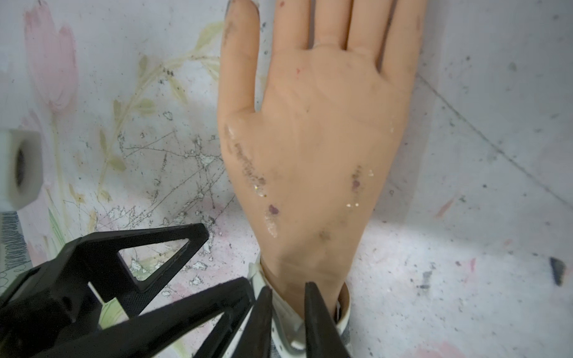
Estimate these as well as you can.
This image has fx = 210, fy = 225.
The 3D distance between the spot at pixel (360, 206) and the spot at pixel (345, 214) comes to 0.7cm.
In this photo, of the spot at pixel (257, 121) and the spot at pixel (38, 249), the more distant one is the spot at pixel (38, 249).
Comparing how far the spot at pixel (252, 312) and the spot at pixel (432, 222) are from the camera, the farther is the spot at pixel (432, 222).
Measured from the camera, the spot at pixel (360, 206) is 9.7cm away.
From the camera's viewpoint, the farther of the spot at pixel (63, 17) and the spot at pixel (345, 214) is the spot at pixel (63, 17).
